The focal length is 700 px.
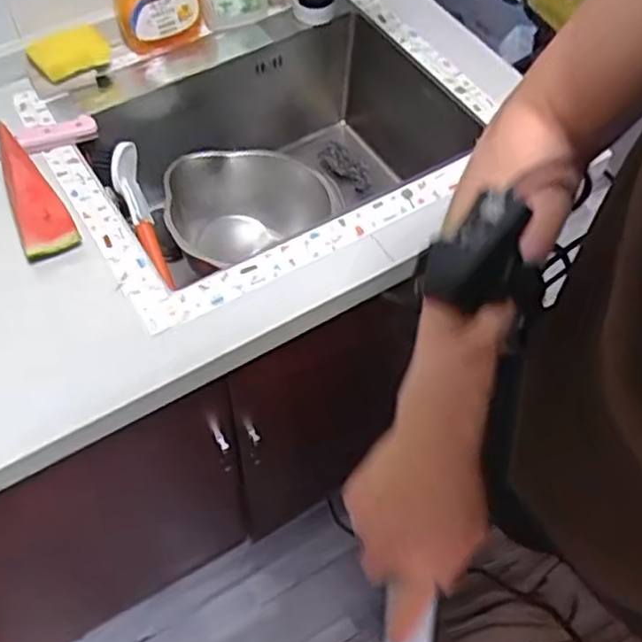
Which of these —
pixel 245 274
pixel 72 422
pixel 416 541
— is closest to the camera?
pixel 416 541

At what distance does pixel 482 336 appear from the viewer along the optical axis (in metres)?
0.402

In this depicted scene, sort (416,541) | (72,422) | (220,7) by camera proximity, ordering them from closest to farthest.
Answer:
(416,541) < (72,422) < (220,7)

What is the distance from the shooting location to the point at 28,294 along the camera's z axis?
729 mm

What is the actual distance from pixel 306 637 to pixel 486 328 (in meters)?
1.045

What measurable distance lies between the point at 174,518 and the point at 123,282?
556mm

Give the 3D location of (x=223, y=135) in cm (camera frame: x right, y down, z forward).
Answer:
(-14.7, -27.6, 106.7)

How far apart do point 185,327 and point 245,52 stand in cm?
45.3

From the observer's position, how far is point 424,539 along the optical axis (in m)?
0.388

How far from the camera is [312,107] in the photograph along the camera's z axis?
1131mm

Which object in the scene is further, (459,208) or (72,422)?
(72,422)

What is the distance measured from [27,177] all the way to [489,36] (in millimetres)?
757

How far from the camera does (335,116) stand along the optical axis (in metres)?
1.177

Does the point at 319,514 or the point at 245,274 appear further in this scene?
the point at 319,514

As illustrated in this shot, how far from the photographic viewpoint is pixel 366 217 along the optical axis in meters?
0.814

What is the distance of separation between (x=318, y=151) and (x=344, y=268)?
409mm

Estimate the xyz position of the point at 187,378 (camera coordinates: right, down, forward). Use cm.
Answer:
(-13.6, 5.9, 70.5)

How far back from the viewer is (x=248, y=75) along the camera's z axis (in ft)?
3.280

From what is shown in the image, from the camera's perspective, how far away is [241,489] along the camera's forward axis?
1.225m

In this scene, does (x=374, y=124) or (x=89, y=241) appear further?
(x=374, y=124)

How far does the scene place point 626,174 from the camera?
0.378 m

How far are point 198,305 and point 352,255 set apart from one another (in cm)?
18.0

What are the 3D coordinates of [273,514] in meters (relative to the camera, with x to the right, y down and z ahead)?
(-0.092, 0.372, 1.327)
